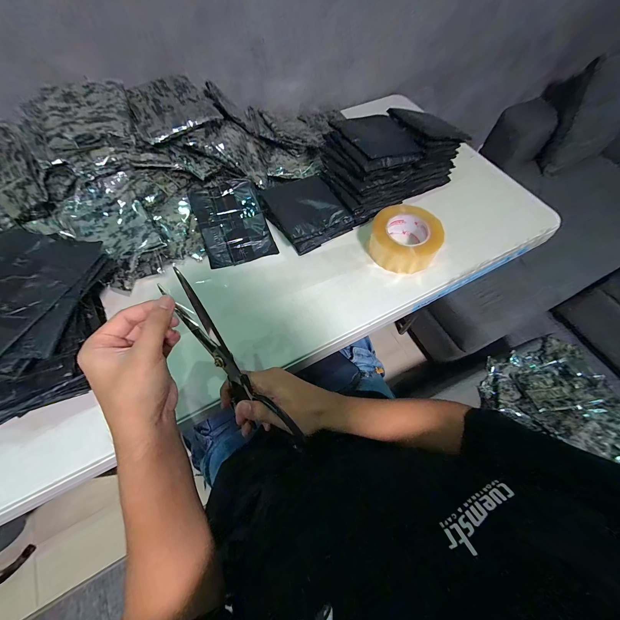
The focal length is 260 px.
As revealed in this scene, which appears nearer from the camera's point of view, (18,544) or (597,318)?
(18,544)

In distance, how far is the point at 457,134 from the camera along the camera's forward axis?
0.520 metres

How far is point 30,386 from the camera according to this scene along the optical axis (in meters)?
0.316

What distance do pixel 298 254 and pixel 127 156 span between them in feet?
1.098

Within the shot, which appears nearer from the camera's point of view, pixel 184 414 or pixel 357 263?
pixel 184 414

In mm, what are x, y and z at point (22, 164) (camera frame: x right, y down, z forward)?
(-488, -247, 441)

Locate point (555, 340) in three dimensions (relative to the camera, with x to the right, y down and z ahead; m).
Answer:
(0.800, 0.099, 0.849)

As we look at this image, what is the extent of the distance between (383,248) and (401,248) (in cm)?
3.1

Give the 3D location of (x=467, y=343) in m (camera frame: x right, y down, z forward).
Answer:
(0.536, 0.115, 0.885)

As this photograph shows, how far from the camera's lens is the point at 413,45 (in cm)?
74.0

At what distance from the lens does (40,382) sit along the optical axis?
317 mm

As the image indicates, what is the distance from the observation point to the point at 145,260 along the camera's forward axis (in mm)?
471

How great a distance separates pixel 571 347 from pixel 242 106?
3.888 ft

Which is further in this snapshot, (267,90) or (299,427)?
(267,90)

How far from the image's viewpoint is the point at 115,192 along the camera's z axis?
1.488 feet

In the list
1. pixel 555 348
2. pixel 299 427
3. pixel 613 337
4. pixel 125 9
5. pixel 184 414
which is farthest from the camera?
pixel 613 337

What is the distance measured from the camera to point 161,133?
0.449m

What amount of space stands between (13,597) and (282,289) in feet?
4.267

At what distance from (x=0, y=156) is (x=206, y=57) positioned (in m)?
0.411

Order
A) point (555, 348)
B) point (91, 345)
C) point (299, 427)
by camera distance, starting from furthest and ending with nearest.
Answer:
point (555, 348) > point (299, 427) > point (91, 345)

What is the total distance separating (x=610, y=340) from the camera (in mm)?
1031

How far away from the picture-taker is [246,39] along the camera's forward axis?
54.8 cm

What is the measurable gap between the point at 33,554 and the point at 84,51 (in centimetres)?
143.1
